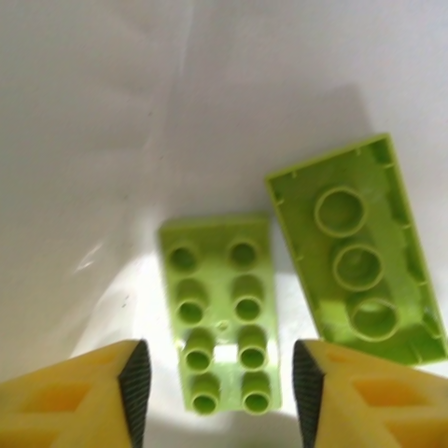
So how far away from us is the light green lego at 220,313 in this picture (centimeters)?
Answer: 10.9
